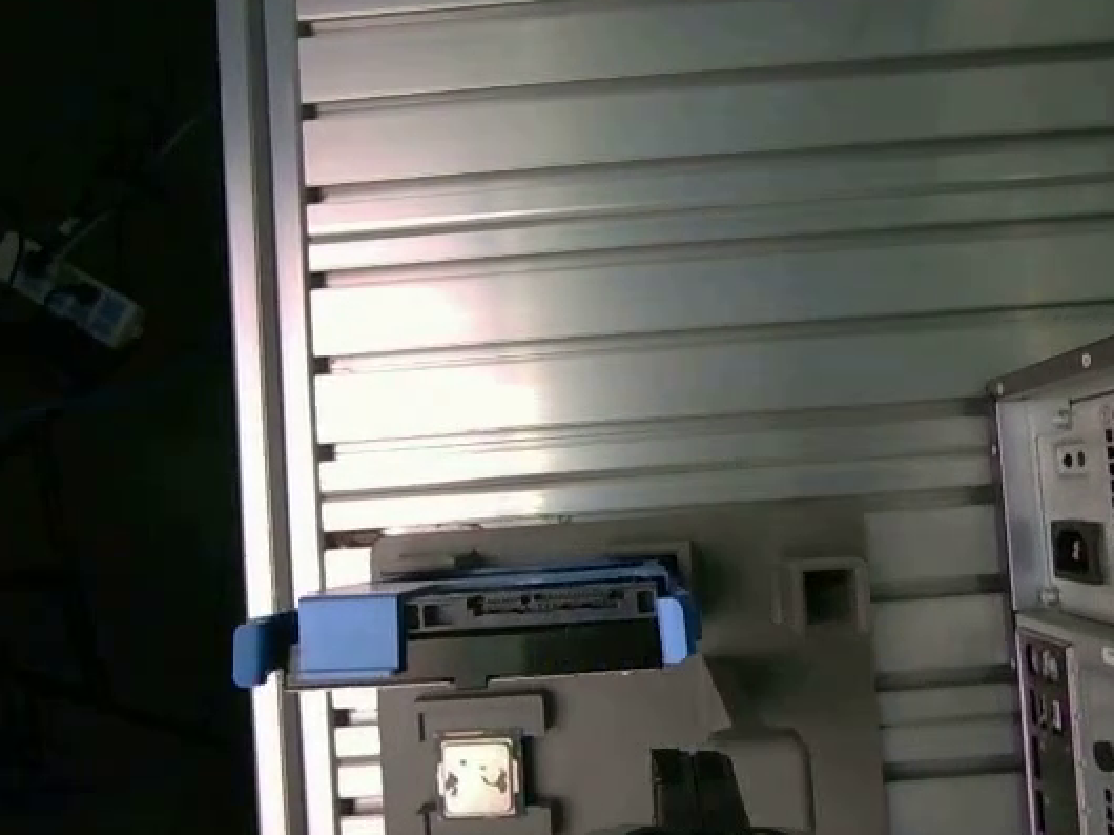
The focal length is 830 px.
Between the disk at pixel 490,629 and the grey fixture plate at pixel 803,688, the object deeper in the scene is the grey fixture plate.
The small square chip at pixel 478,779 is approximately 3.7 centimeters in width.
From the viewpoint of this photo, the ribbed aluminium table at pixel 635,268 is 37.6 centimeters away.
